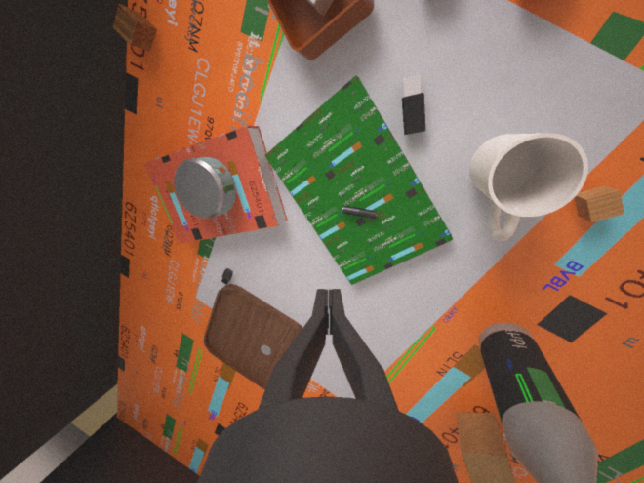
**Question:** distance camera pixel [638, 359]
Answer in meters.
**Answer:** That's 0.316 meters.

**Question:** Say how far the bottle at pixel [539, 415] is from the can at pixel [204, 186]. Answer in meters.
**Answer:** My estimate is 0.447 meters.

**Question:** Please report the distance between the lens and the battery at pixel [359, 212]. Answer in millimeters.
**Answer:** Roughly 337 millimeters.

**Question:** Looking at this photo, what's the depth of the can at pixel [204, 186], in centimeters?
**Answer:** The can at pixel [204, 186] sits about 35.8 centimeters away.

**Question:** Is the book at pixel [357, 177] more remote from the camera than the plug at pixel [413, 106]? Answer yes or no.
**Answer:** yes

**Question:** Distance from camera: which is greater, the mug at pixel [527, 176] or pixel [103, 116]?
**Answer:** Pixel [103, 116] is further.

